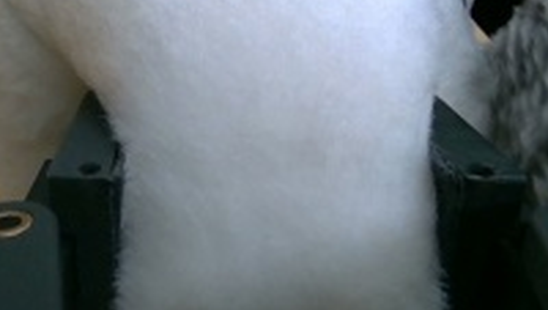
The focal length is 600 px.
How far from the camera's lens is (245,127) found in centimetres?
8.2

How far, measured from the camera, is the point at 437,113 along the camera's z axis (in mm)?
98

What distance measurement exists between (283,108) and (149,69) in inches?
0.77

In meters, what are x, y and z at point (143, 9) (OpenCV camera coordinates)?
(-0.018, -0.020, 0.081)

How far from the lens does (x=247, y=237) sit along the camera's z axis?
0.084 meters

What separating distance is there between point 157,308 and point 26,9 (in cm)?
5.0

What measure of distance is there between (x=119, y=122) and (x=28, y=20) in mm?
24

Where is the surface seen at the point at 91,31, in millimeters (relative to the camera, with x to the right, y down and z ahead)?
(-27, -18, 84)

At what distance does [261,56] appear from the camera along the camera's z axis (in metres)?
0.081

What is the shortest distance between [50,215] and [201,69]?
2.8cm

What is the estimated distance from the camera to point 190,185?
0.083m

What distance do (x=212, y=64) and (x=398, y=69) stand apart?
26 millimetres

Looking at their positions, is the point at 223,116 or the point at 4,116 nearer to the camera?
the point at 223,116

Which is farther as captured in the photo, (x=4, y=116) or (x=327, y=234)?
(x=4, y=116)

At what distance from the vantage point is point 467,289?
0.086 meters

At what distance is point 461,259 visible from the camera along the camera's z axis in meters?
0.084

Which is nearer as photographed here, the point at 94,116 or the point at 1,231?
the point at 1,231

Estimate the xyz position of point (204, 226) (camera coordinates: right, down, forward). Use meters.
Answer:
(-0.010, 0.010, 0.083)

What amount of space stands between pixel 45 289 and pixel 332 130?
4.2 centimetres

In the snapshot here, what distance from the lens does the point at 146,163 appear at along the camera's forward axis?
0.084m

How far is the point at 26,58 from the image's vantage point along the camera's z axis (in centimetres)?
9.5
